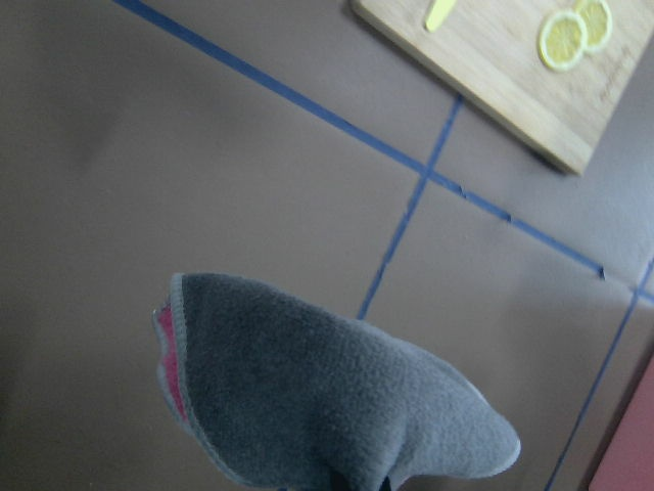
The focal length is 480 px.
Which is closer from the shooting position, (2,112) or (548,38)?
(2,112)

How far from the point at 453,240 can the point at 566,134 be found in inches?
6.86

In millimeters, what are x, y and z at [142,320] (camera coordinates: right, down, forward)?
(-155, 61, 400)

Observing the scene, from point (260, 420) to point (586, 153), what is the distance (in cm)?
53.1

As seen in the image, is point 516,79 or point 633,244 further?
point 633,244

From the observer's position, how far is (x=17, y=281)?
358 mm

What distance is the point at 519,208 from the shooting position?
0.537 meters

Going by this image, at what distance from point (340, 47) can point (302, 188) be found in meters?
0.129

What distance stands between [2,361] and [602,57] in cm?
64.6

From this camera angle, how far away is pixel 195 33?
0.373 m

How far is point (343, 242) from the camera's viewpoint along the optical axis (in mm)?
459

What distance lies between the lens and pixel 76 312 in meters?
0.378

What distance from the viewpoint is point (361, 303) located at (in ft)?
1.575

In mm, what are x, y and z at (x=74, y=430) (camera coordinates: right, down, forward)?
(-211, 151, 395)

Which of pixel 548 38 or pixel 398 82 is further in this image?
pixel 548 38

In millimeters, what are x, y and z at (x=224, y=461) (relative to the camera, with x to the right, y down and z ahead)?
(-31, 63, 141)

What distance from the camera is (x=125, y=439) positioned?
0.413 metres

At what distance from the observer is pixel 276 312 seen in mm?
154

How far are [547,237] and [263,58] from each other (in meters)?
0.384

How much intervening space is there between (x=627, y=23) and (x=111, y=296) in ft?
1.979

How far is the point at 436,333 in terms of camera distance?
526 millimetres

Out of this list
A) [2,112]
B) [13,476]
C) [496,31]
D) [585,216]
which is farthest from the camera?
[585,216]

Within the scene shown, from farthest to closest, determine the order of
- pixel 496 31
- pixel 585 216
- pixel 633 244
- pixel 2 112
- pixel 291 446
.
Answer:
pixel 633 244 > pixel 585 216 > pixel 496 31 > pixel 2 112 > pixel 291 446
